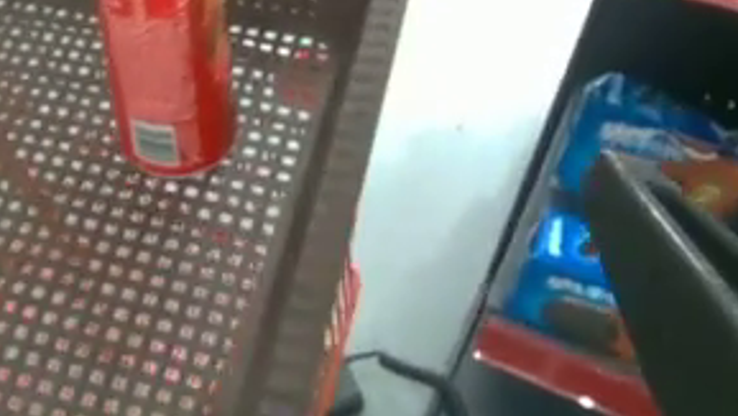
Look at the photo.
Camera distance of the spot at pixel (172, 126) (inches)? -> 15.0 in
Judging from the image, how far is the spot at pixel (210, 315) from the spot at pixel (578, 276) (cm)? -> 33.9 cm
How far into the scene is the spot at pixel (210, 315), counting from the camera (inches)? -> 15.0 in
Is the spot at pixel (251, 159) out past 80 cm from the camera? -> no
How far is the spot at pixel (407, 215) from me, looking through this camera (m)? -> 1.353 m
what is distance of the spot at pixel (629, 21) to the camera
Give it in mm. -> 770 mm
